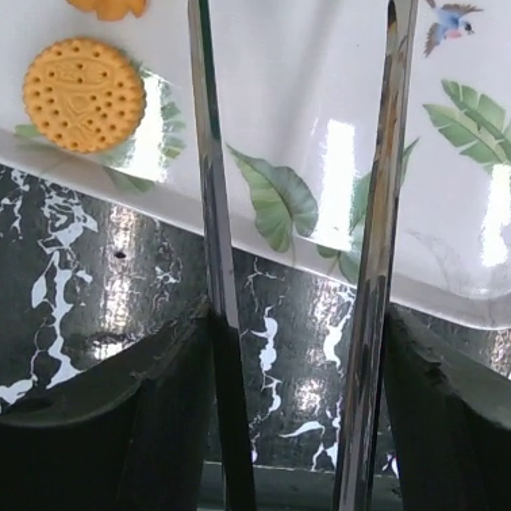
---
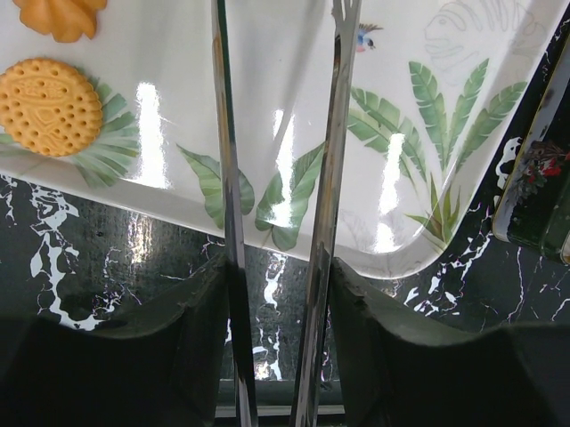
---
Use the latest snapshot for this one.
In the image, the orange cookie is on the left.
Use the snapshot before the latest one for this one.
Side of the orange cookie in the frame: left.
